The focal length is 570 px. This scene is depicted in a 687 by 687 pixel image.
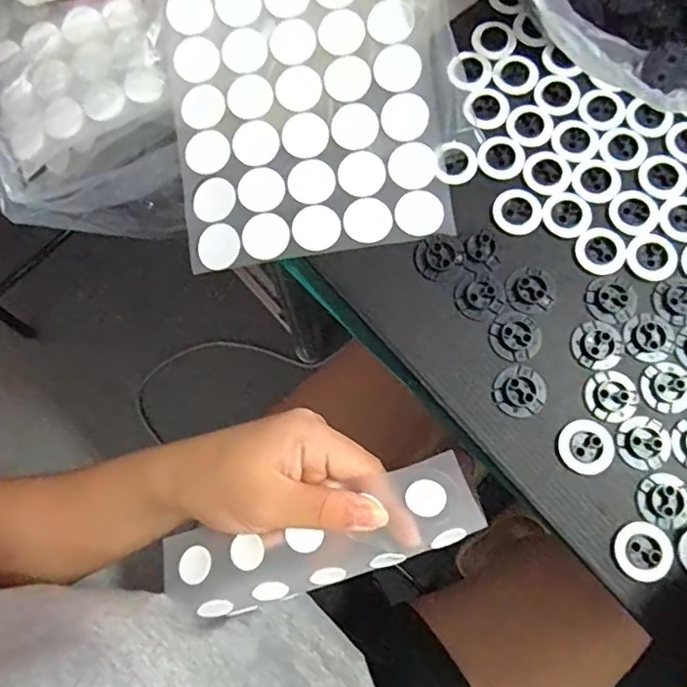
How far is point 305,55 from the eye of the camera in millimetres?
348

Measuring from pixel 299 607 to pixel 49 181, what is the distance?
1.134ft

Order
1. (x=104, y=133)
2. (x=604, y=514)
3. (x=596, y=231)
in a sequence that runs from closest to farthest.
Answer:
(x=604, y=514), (x=596, y=231), (x=104, y=133)

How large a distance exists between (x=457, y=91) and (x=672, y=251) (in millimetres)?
157

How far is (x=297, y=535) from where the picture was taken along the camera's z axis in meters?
0.267

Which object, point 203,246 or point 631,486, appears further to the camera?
point 203,246

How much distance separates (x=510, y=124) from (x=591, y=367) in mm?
154

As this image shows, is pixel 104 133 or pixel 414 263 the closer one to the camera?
pixel 414 263

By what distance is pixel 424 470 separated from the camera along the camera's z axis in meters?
0.254

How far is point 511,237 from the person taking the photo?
0.331 metres

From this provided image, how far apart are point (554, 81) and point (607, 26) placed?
1.56 inches

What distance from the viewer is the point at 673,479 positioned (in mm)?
300

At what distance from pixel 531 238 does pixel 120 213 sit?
0.260 metres

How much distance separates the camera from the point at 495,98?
349 millimetres

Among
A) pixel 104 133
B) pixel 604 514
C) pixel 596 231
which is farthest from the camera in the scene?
pixel 104 133

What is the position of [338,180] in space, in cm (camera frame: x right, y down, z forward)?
(-0.3, -9.8, 34.1)

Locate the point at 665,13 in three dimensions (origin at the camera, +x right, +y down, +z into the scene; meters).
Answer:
(0.192, -0.197, 0.340)

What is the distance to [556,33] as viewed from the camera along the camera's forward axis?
325mm

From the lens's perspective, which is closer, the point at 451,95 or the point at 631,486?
the point at 631,486

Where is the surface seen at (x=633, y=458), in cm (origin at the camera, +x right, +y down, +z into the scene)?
(15.5, 6.1, 30.3)

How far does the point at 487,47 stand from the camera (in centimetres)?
35.9

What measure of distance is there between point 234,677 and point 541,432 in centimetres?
19.7

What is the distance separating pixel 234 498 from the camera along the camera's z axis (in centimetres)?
25.5
